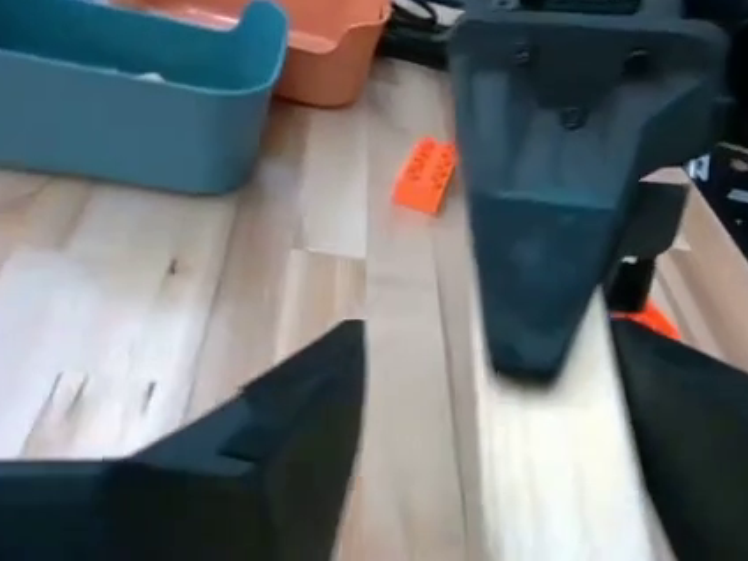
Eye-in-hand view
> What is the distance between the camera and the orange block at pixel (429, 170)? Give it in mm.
Approximately 406 millimeters.
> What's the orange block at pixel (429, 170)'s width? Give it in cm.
That'd be about 3.2 centimeters.
